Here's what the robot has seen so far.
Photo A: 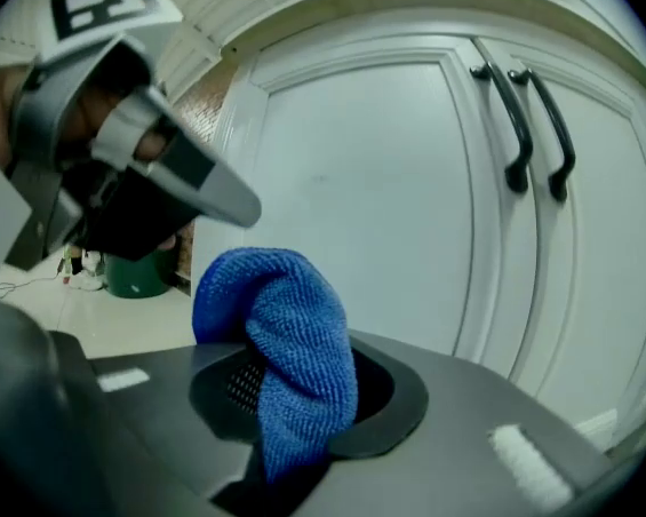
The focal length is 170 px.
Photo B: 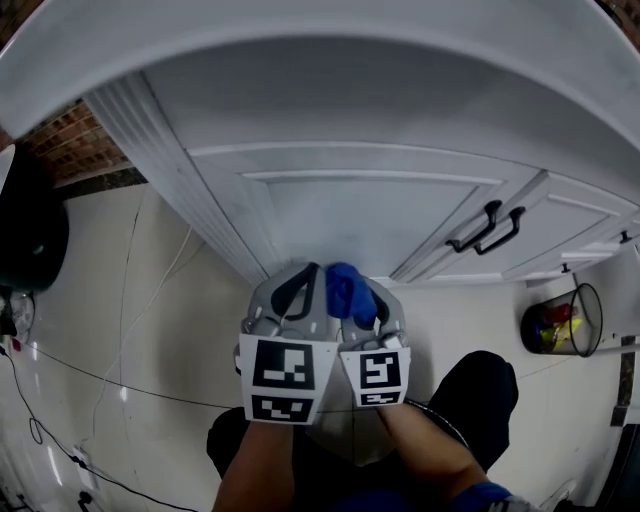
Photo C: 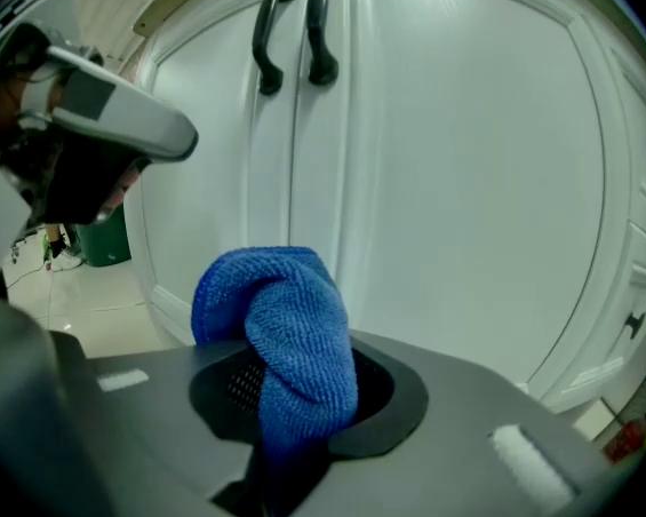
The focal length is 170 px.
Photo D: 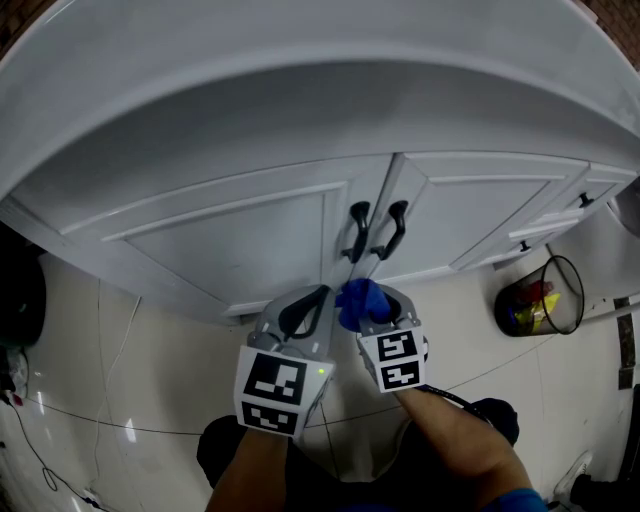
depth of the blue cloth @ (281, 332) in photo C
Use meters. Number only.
0.060

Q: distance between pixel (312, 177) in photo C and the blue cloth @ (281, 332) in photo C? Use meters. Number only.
0.081

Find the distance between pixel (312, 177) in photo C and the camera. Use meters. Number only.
0.092

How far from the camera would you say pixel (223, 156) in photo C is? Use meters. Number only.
0.111

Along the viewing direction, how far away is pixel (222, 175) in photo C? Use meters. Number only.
0.117

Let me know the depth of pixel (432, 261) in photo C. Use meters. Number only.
0.092

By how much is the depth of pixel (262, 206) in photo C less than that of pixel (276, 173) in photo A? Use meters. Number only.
0.041

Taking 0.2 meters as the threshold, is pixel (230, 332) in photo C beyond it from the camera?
no

